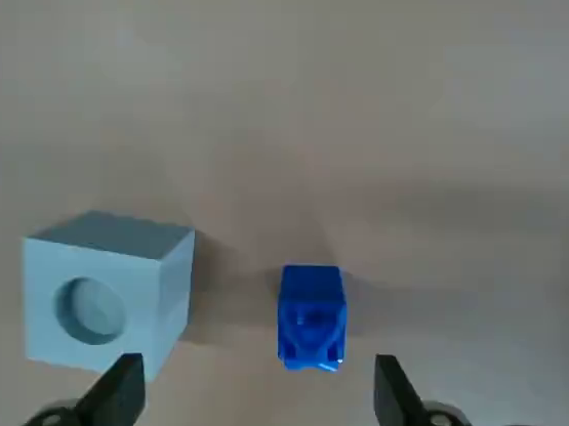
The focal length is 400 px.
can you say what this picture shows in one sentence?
a light blue cube with a round recess and a smaller deep blue blocky object sit on a plain beige-grey surface, with two black gripper fingers at the bottom edge.
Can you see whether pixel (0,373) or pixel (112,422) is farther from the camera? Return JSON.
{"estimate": "pixel (0,373)"}
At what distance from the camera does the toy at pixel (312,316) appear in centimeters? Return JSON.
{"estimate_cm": 25.4}
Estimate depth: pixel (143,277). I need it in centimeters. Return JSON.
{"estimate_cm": 25.2}
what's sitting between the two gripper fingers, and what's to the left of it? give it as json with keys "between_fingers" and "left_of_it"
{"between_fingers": "small blocky object", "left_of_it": "cube with a round hollow in its side"}
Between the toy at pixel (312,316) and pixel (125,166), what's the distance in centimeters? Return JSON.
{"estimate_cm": 18.6}
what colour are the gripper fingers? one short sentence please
the gripper fingers are black.
